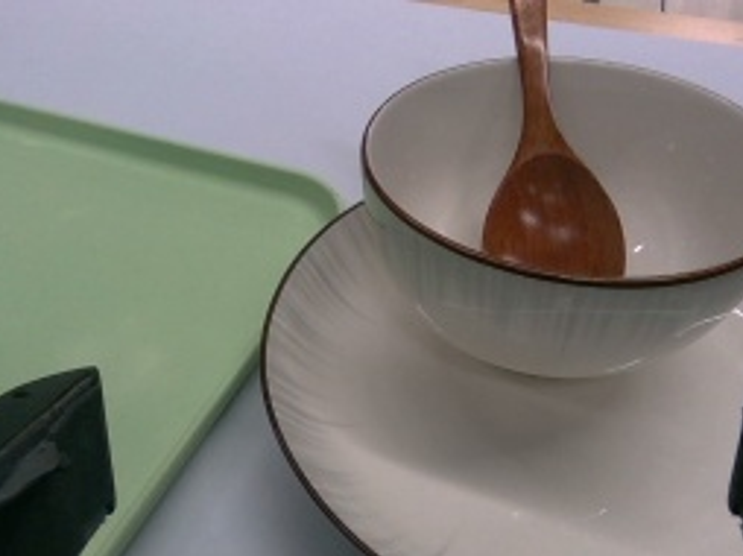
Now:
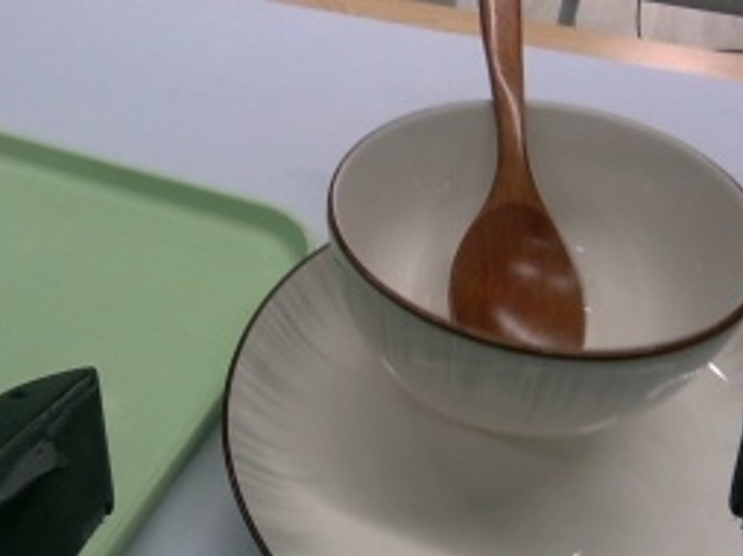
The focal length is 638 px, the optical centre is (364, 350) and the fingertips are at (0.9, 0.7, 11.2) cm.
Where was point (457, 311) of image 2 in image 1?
[491, 251]
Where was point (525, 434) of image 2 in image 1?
[556, 373]
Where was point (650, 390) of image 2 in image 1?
[678, 330]
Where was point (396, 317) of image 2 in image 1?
[430, 253]
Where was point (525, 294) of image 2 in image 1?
[556, 239]
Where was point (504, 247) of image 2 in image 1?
[537, 193]
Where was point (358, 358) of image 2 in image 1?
[390, 309]
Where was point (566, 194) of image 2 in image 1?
[596, 147]
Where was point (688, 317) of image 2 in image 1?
[719, 250]
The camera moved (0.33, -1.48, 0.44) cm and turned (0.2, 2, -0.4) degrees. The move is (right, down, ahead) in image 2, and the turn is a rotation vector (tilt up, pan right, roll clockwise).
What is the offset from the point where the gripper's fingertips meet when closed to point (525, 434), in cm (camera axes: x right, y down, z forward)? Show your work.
Same point in image 1: (556, 373)
Lens distortion: small
With the camera's turn undone = (556, 373) rotated by (-0.2, -2, 0.4) degrees = (532, 376)
Disparity in y = 376 − 434 = -58 px
Pixels from centre = 376 − 350 = 26 px
Depth = (focal length × move down − pixels from centre × move ahead) / disparity = (638 × (-1.48) − 26 × 0.44) / (-58) = (-944.24 − 11.44) / (-58) = -955.68 / (-58) = 16.5 cm
Right of the camera = (x − centre x) × depth / focal length = (525 − 364) × 16.5 / 638 = 4.2 cm
Down from the camera = (y − centre y) × depth / focal length = (434 − 350) × 16.5 / 638 = 2.2 cm
Offset = (right, down, depth) − fingertips = (4.2, 2.2, 16.5) − (0.9, 0.7, 11.2) = (3.3, 1.5, 5.3) cm
Between the fingers? no
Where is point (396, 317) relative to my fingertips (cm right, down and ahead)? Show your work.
Same point in image 1: (430, 253)
Lens distortion: small
With the camera's turn undone = (430, 253) rotated by (-0.2, -2, 0.4) degrees = (408, 256)
Disparity in y = 256 − 317 = -61 px
Pixels from centre = 256 − 350 = -94 px
Depth = (focal length × move down − pixels from centre × move ahead) / disparity = (638 × (-1.48) − (-94) × 0.44) / (-61) = (-944.24 − (-41.36)) / (-61) = -902.88 / (-61) = 14.8 cm
Right of the camera = (x − centre x) × depth / focal length = (396 − 364) × 14.8 / 638 = 0.7 cm
Down from the camera = (y − centre y) × depth / focal length = (317 − 350) × 14.8 / 638 = -0.8 cm
Offset = (right, down, depth) − fingertips = (0.7, -0.8, 14.8) − (0.9, 0.7, 11.2) = (-0.2, -1.5, 3.6) cm
Between the fingers? no
